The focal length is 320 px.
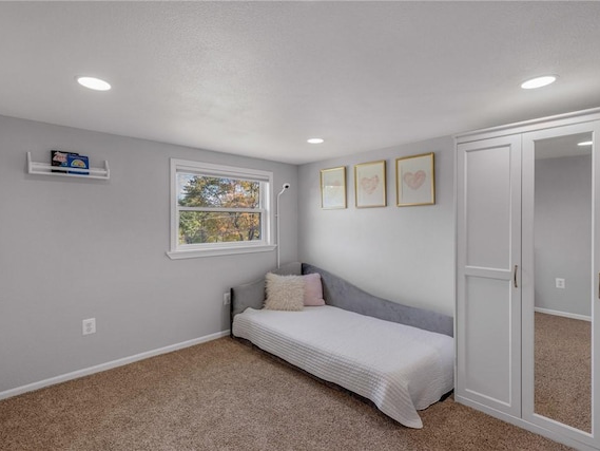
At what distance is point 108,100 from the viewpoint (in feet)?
7.09

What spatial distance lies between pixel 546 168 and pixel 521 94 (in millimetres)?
503

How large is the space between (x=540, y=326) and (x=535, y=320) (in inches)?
1.9

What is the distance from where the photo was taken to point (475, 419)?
2212 millimetres

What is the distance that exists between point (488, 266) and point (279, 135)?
2.04 metres

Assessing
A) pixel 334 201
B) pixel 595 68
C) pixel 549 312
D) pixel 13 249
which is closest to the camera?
pixel 595 68

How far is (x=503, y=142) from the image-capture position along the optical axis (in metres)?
2.20

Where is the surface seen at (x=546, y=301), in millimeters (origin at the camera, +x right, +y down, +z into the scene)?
(1598, 492, 2085)

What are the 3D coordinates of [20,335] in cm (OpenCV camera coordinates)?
(-220, 86, 251)

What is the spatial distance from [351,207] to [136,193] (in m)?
2.37

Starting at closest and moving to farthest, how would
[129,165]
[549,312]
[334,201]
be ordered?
[549,312] → [129,165] → [334,201]

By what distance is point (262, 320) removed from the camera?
11.1 feet

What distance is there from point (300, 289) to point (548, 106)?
2.85 m

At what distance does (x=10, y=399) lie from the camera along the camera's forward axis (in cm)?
243

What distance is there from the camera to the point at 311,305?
3892mm

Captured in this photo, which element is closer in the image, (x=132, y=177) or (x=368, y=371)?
(x=368, y=371)

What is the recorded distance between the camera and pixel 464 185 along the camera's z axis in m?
2.38

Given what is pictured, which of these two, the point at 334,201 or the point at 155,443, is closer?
the point at 155,443

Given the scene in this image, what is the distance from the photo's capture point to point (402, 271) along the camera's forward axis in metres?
3.44

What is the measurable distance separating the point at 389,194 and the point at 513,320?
5.71 ft

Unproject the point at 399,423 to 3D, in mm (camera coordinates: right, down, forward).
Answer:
(669, 1333, 2170)

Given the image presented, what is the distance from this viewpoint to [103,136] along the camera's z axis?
291cm
